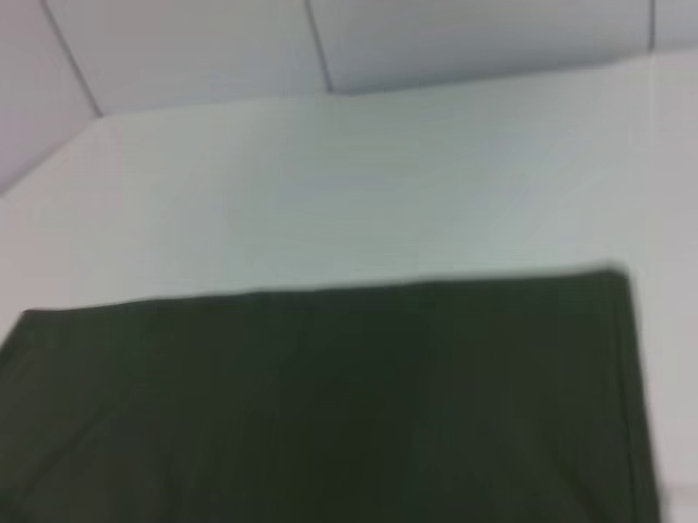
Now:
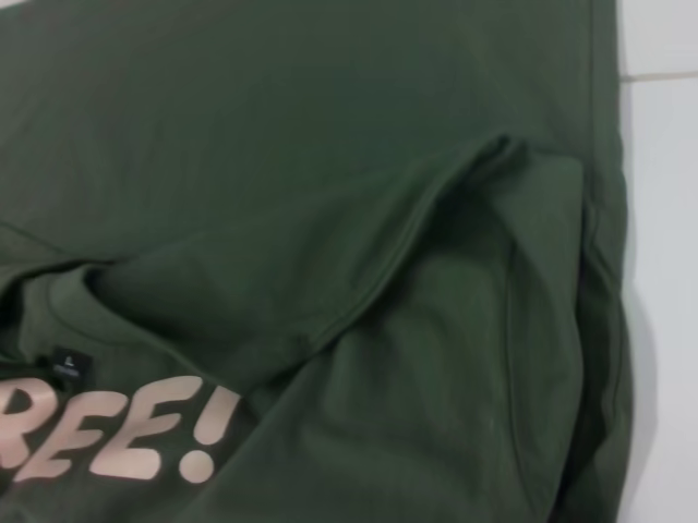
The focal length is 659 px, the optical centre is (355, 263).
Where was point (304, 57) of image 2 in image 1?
[369, 405]
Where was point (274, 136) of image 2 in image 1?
[337, 486]
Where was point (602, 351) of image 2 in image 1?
out of view
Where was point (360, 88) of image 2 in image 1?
[424, 448]
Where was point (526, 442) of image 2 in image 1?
out of view
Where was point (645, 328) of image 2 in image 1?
out of view
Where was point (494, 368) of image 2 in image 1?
out of view
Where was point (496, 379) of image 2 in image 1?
out of view
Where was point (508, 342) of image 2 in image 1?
out of view
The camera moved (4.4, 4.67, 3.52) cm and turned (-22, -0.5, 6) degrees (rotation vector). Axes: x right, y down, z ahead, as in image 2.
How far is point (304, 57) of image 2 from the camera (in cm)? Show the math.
Match in image 1: (369, 405)
Lens distortion: small
Without the rotation = (369, 405) rotated by (22, 0.5, -6) degrees = (376, 147)
Disparity in y = 147 − 57 = 90 px
Pixels from centre = 147 − 263 = -116 px
Depth = (focal length × move down − pixels from centre × move ahead) / disparity = (659 × 4.67 − (-116) × 3.52) / 90 = (3077.53 − (-408.32)) / 90 = 3485.85 / 90 = 38.7 cm
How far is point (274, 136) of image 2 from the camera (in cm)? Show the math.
Match in image 1: (337, 486)
Lens distortion: small
Without the rotation = (337, 486) rotated by (22, 0.5, -6) degrees = (353, 226)
Disparity in y = 226 − 136 = 90 px
Pixels from centre = 226 − 263 = -37 px
Depth = (focal length × move down − pixels from centre × move ahead) / disparity = (659 × 4.67 − (-37) × 3.52) / 90 = (3077.53 − (-130.24)) / 90 = 3207.77 / 90 = 35.6 cm
